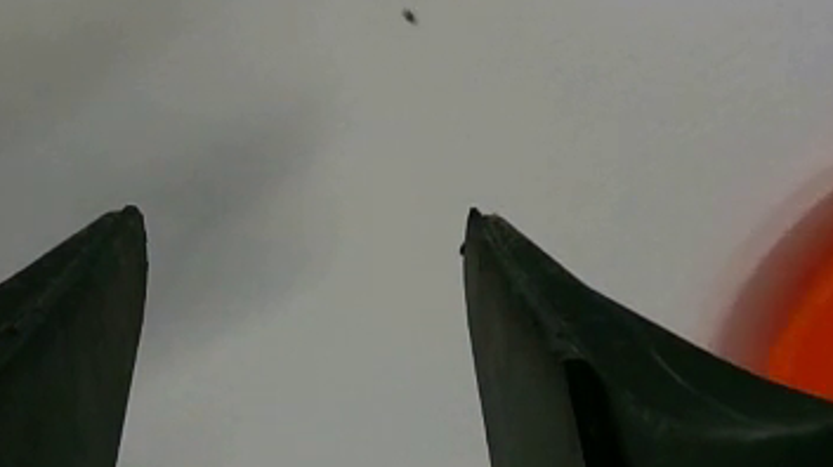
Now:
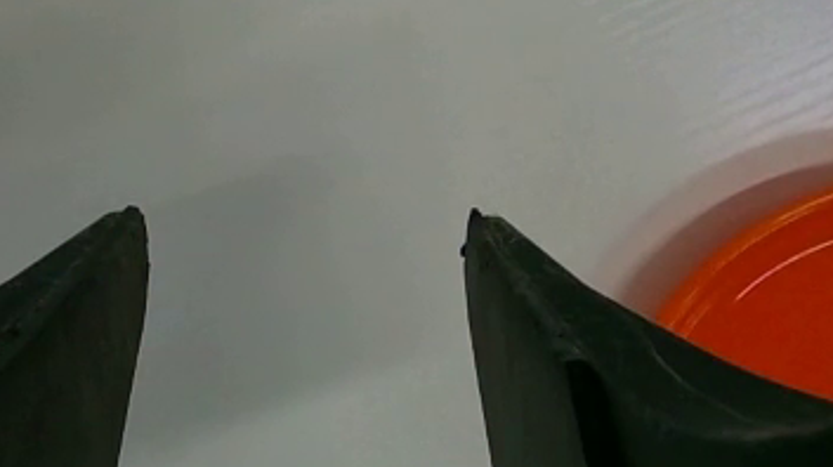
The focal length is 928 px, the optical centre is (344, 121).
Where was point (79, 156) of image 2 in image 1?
[245, 341]
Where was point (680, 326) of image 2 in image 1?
[815, 333]
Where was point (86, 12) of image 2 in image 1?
[229, 220]
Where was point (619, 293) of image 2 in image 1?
[753, 313]
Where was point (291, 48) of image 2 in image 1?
[437, 199]
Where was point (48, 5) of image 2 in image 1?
[189, 223]
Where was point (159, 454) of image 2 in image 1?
out of view
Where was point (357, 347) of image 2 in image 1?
hidden
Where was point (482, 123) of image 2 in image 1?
[622, 214]
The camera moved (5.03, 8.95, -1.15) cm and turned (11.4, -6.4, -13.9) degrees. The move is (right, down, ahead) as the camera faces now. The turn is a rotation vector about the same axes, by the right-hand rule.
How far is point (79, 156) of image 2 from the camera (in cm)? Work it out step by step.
In image 1: (245, 341)
Lens distortion: small
Corrected for the turn = (245, 341) rotated by (-11.4, 6.4, 13.9) degrees = (269, 523)
Disparity in y = 523 - 156 = 367 px
Pixels from centre = 523 - 121 = 402 px
Depth = (focal length * move down - pixels from centre * move ahead) / disparity = (928 * 8.95 - 402 * (-1.15)) / 367 = (8305.6 - (-462.3)) / 367 = 8767.9 / 367 = 23.9 cm
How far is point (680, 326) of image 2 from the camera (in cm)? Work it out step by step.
In image 1: (815, 333)
Lens distortion: small
Corrected for the turn = (815, 333) rotated by (-11.4, 6.4, 13.9) degrees = (900, 702)
Disparity in y = 702 - 326 = 376 px
Pixels from centre = 702 - 121 = 581 px
Depth = (focal length * move down - pixels from centre * move ahead) / disparity = (928 * 8.95 - 581 * (-1.15)) / 376 = (8305.6 - (-668.15)) / 376 = 8973.75 / 376 = 23.9 cm
